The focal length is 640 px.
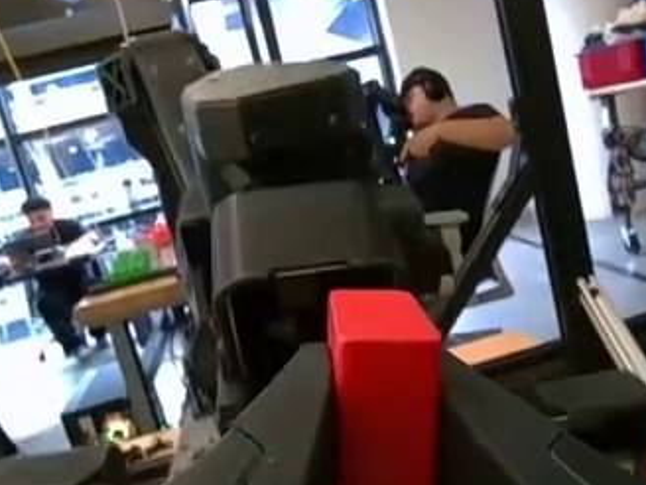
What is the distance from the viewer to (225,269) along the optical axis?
0.543 ft

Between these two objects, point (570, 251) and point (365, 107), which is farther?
point (570, 251)

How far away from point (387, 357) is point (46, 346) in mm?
3941

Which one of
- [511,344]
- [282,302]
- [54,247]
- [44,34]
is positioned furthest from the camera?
[44,34]

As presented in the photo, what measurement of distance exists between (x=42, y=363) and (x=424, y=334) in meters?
4.062

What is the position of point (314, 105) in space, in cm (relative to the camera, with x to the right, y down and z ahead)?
(-0.3, -4.5, 21.5)

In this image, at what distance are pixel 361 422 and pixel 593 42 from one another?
3.871m

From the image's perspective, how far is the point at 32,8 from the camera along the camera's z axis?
12.273 ft

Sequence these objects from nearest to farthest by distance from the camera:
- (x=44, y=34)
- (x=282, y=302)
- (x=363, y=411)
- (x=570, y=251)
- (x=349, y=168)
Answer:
(x=363, y=411), (x=282, y=302), (x=349, y=168), (x=570, y=251), (x=44, y=34)

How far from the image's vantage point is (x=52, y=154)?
3810 mm

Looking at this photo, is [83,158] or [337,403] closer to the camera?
[337,403]

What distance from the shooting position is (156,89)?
0.411m

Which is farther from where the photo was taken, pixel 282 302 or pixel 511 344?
pixel 511 344

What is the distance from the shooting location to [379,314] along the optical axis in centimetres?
9.6

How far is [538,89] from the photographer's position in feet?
2.030

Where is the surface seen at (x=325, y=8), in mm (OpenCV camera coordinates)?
(17, -1404, 3903)

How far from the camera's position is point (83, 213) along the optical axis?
3.839 meters

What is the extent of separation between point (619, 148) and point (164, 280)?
271.1cm

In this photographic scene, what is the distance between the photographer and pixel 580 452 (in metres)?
0.068

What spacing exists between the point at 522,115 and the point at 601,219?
3.462 meters

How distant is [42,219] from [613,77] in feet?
10.404

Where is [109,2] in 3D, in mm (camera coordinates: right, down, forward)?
(-1254, -1400, 3780)

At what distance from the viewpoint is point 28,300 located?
358.1 centimetres
